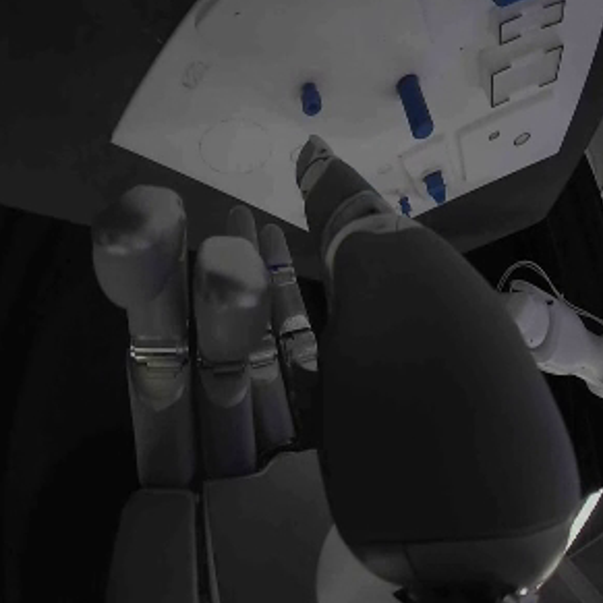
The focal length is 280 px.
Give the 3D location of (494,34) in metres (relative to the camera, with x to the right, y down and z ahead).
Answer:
(0.132, -0.153, 0.130)

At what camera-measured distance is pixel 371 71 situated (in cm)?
15.8

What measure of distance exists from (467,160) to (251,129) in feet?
0.81

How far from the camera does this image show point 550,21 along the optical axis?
0.10 m

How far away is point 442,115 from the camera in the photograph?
0.678ft

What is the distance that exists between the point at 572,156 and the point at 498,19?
0.35 m

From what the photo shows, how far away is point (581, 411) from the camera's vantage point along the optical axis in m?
0.89

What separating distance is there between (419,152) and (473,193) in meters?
0.18

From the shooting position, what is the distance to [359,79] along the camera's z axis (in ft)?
0.54

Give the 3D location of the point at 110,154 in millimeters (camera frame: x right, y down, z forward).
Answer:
(-161, -93, 192)

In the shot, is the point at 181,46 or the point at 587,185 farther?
the point at 587,185

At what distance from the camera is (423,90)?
175 mm

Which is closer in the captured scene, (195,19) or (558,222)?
(195,19)

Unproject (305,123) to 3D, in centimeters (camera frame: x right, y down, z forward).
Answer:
(0.1, -10.8, 19.6)

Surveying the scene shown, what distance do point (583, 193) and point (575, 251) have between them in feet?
0.83

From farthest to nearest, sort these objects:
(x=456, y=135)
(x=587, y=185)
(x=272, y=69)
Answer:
(x=587, y=185) → (x=456, y=135) → (x=272, y=69)

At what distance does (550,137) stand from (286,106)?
1.123 ft

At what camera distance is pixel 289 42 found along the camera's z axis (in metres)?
0.13

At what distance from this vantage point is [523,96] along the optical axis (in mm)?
183

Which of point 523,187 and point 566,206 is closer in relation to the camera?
point 523,187

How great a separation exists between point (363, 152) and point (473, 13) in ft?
0.45

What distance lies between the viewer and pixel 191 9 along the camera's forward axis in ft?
0.39

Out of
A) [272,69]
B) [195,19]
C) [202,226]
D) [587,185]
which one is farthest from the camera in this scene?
[587,185]
